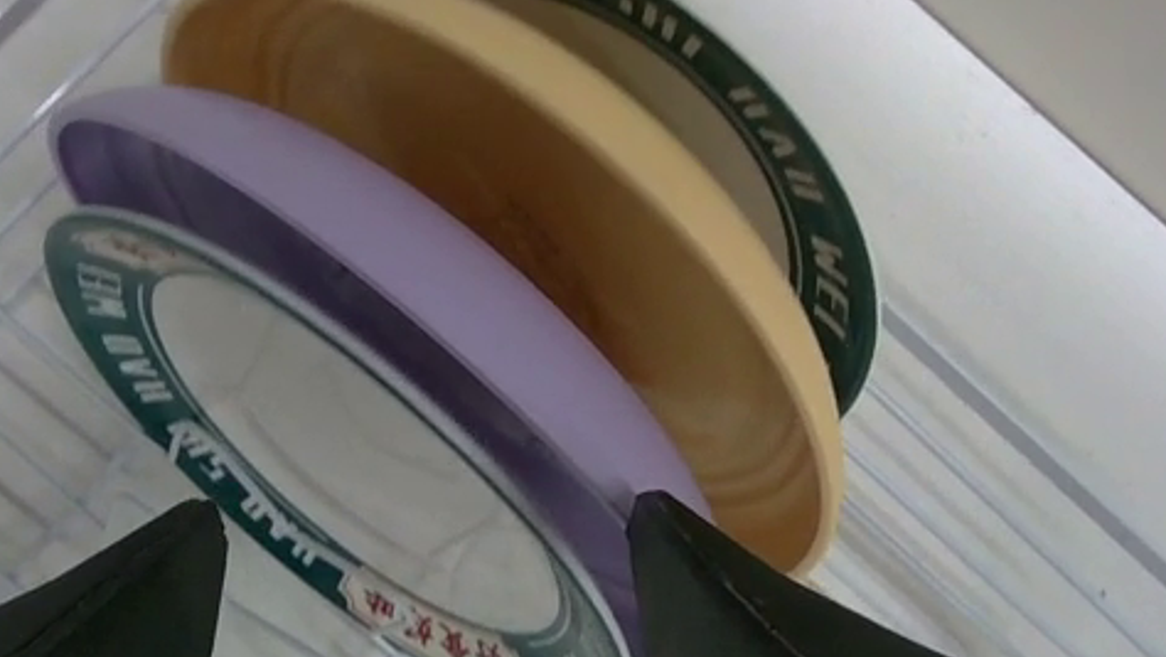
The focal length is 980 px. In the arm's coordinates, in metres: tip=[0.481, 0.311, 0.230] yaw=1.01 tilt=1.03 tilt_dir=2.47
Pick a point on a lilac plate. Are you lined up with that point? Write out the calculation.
Lilac plate: pixel (271, 193)
Going straight down, the gripper lands at: (357, 526)
Error right in the image ≈ -0.024 m
Error up in the image ≈ 0.050 m
Image right, in the arm's axes = (cos(yaw), sin(yaw)) = (cos(1.01), sin(1.01)) = (0.532, 0.847)
Image up, in the arm's axes = (-sin(yaw), cos(yaw)) = (-0.847, 0.532)
Move = error right × image right + error up × image up = -0.024 × (0.532, 0.847) + 0.050 × (-0.847, 0.532) = (-0.055, 0.006) m
Target = tip + move = (0.481, 0.311) + (-0.055, 0.006) = (0.426, 0.317) m
Length of the move = √((-0.055)² + 0.006²) = 0.055 m
Lined up (within 0.02 m)? 0.055 ≥ 0.02, so no
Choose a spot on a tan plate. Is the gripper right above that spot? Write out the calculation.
Tan plate: pixel (392, 62)
Going straight down, the gripper lands at: (357, 526)
Error right in the image ≈ 0.001 m
Error up in the image ≈ 0.101 m
Image right, in the arm's axes = (cos(yaw), sin(yaw)) = (cos(1.01), sin(1.01)) = (0.532, 0.847)
Image up, in the arm's axes = (-sin(yaw), cos(yaw)) = (-0.847, 0.532)
Move = error right × image right + error up × image up = 0.001 × (0.532, 0.847) + 0.101 × (-0.847, 0.532) = (-0.085, 0.055) m
Target = tip + move = (0.481, 0.311) + (-0.085, 0.055) = (0.396, 0.366) m
Length of the move = √((-0.085)² + 0.055²) = 0.101 m
Lined up (within 0.02 m)? 0.101 ≥ 0.02, so no
